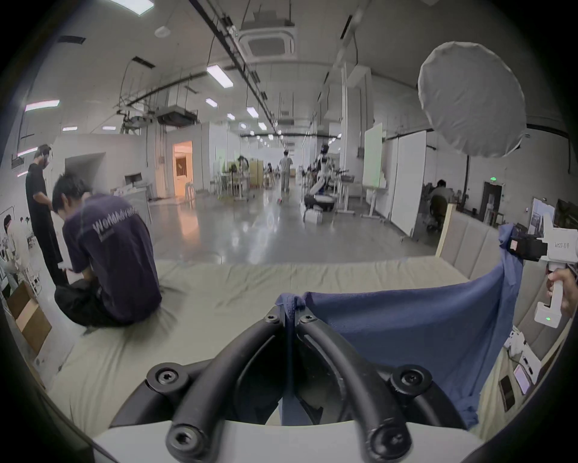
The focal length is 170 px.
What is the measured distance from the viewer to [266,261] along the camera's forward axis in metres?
2.438

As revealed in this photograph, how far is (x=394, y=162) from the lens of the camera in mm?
2953

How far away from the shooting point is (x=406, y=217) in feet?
8.572
